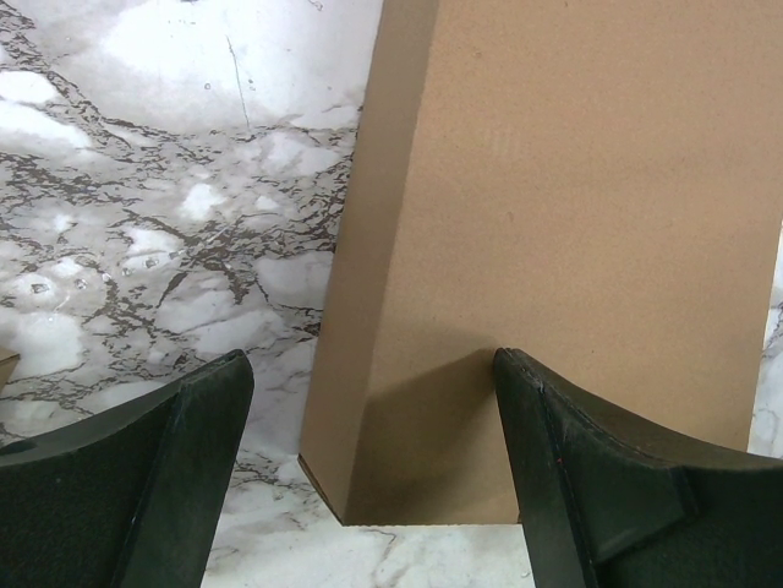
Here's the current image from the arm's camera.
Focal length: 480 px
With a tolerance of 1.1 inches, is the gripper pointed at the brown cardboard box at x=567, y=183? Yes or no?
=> no
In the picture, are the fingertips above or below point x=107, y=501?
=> above
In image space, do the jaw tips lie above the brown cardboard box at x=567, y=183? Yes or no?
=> no
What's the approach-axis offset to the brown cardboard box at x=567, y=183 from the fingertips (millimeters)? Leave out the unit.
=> 49
